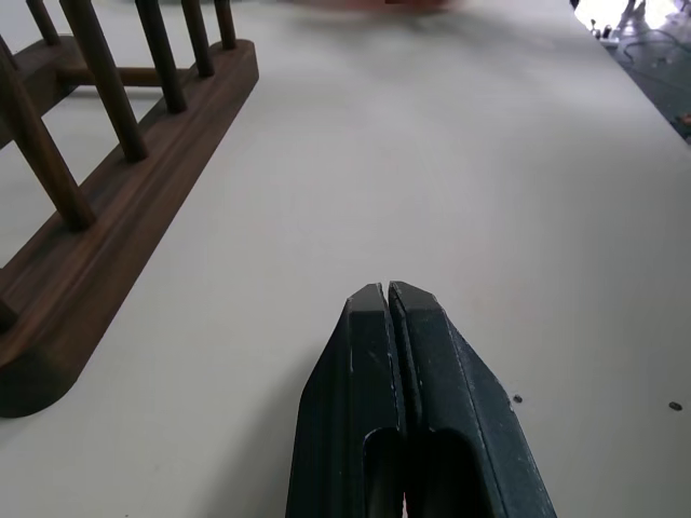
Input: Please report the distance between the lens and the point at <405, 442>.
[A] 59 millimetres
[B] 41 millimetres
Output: [A]
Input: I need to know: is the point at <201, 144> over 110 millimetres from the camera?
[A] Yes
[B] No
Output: [A]
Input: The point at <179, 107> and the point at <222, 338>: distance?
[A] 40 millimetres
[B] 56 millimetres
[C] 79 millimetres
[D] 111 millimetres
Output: [D]
